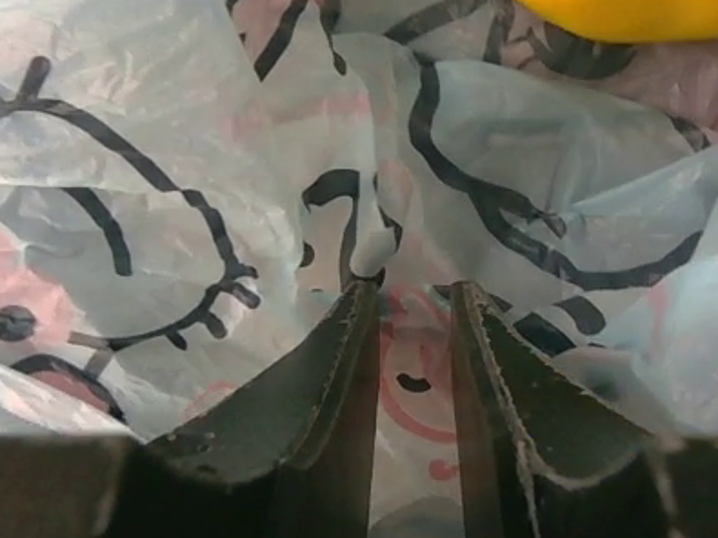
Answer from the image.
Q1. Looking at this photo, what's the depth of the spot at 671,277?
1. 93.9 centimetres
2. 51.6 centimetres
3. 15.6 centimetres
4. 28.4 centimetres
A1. 3.

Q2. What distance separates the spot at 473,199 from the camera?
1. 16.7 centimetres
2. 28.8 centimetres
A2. 1.

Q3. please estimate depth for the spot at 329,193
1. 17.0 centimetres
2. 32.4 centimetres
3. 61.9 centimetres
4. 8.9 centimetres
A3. 1.

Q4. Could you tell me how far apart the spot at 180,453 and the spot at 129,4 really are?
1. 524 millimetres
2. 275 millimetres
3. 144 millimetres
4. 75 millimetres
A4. 3.

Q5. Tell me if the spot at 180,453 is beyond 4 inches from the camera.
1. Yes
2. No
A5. 2.

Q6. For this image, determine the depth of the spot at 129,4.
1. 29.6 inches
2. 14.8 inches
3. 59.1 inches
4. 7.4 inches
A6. 4.

